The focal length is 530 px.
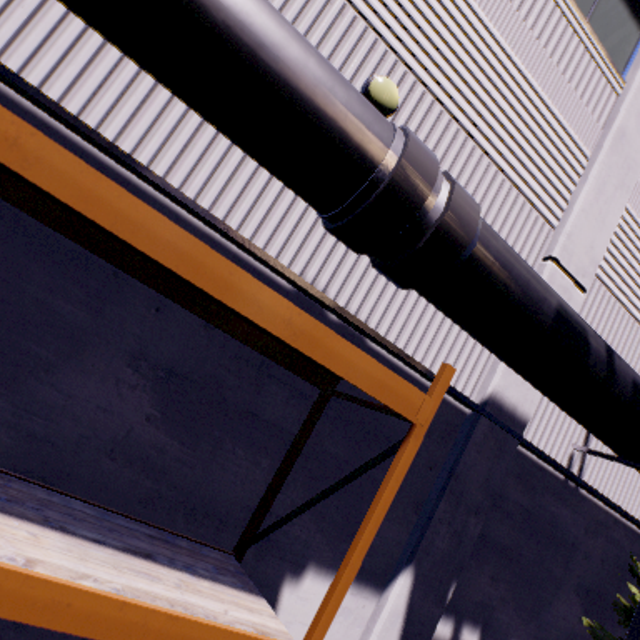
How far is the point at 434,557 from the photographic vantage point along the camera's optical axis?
22.2ft

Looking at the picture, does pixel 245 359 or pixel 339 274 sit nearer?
pixel 245 359

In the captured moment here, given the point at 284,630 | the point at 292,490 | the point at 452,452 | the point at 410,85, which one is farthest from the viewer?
the point at 452,452

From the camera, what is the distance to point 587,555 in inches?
335

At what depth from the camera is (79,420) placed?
16.9 ft

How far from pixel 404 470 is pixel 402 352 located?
216 centimetres

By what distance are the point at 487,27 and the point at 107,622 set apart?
7690 mm

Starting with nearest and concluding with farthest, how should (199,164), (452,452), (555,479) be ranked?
(199,164) → (452,452) → (555,479)

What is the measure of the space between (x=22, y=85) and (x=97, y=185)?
6.51 feet

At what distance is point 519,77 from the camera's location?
7322mm

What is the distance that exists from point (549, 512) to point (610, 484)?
62.8 inches

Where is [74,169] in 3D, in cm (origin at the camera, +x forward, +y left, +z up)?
(330, 139, 86)

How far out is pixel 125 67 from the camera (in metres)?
5.21

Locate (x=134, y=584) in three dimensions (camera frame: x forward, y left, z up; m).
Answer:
(3.86, 1.28, -1.86)

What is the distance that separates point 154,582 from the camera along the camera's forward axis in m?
4.05

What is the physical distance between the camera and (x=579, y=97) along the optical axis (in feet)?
25.8

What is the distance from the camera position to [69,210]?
484 centimetres

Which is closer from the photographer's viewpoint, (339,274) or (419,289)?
(419,289)

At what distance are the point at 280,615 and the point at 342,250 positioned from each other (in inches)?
167

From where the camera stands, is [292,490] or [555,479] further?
[555,479]

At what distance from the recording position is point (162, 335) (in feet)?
17.8

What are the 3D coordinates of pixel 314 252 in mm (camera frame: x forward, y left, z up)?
(6089, 32, 751)

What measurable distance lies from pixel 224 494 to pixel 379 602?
263 cm
